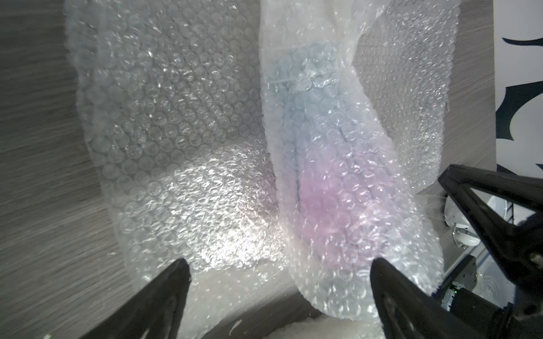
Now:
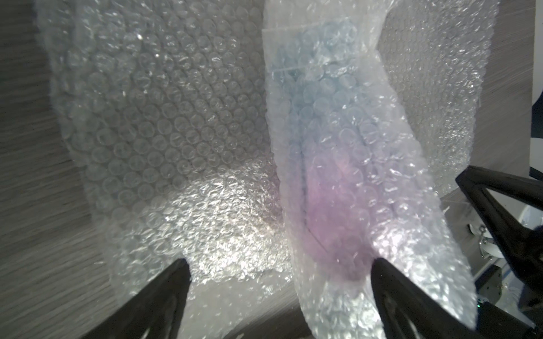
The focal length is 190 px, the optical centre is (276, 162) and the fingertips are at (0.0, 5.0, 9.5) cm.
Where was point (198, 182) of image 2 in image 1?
[199, 180]
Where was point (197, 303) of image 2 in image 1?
[201, 288]
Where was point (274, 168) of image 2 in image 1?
[267, 166]
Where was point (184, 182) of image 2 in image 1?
[187, 180]
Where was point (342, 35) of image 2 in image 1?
[325, 54]
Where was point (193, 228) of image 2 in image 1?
[196, 221]
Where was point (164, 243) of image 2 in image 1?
[170, 235]
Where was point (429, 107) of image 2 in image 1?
[403, 112]
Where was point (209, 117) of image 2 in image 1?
[210, 122]
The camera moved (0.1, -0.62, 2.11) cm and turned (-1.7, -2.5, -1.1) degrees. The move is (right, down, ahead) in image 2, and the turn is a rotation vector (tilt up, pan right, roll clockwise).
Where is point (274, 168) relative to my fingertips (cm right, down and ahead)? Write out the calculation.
Match in image 1: (267, 166)
Lens distortion: small
With the camera's turn undone = (267, 166) rotated by (1.7, 2.5, 1.1) degrees = (275, 160)
Parallax in y = 160 - 168 = -8 px, too small to triangulate
Depth ≈ 15.9 cm
Right of the camera = (x - centre x) * depth / focal length = (274 - 276) * 15.9 / 190 = -0.2 cm
Down from the camera = (y - centre y) * depth / focal length = (168 - 162) * 15.9 / 190 = 0.5 cm
Offset = (right, down, depth) - fingertips = (-0.2, 0.5, 15.9) - (0.0, 5.0, 9.5) = (-0.2, -4.5, 6.4) cm
Is that point where the fingertips would close? no
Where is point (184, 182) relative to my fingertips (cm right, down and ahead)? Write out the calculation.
Match in image 1: (187, 180)
Lens distortion: small
With the camera's turn undone = (187, 180) rotated by (1.7, 2.5, 1.1) degrees = (197, 172)
Parallax in x = 197 - 184 = 13 px
Pixels from centre = 197 - 276 = -79 px
Depth = (focal length * move right - pixels from centre * move ahead) / parallax = (190 * 0.1 - (-79) * 2.11) / 13 = (19 - (-166.69)) / 13 = 185.69 / 13 = 14.3 cm
Right of the camera = (x - centre x) * depth / focal length = (184 - 276) * 14.3 / 190 = -6.9 cm
Down from the camera = (y - centre y) * depth / focal length = (182 - 162) * 14.3 / 190 = 1.5 cm
Offset = (right, down, depth) - fingertips = (-6.9, 1.5, 14.3) - (0.0, 5.0, 9.5) = (-6.9, -3.5, 4.8) cm
Is that point where the fingertips would close? no
